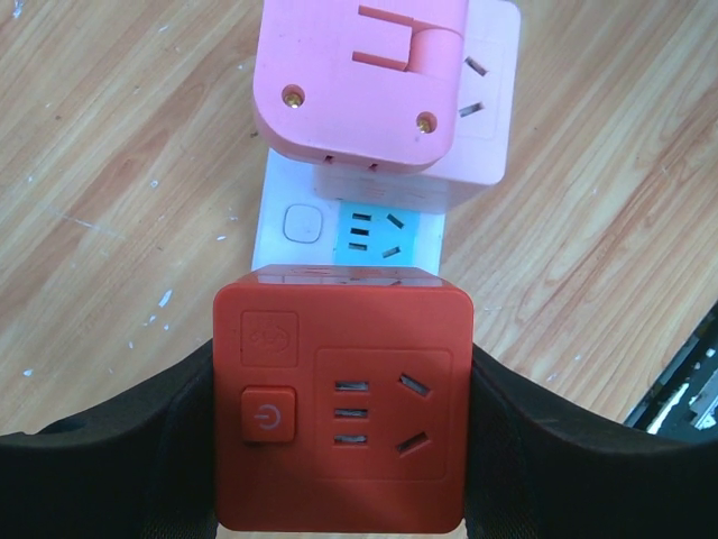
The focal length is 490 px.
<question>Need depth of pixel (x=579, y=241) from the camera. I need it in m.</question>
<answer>I'd estimate 0.245 m.</answer>
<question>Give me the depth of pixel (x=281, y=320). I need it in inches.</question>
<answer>Pixel (x=281, y=320) sits about 4.2 in away.</answer>
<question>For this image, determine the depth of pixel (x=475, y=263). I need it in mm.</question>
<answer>Estimated at 239 mm.</answer>
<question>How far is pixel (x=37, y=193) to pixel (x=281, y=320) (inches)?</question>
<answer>It comes to 7.1 in.</answer>
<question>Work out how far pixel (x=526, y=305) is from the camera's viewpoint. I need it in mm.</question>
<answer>Roughly 241 mm.</answer>
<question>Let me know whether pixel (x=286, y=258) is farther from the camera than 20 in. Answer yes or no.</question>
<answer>No.</answer>
